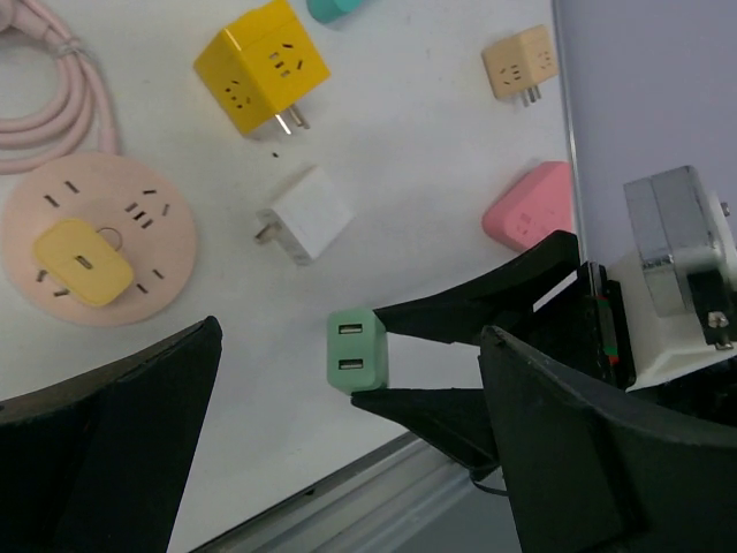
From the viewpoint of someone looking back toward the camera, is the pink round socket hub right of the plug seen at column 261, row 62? Yes.
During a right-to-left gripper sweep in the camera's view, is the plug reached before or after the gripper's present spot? After.
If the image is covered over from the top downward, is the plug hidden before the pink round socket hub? Yes.
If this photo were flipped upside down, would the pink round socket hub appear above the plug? Yes.
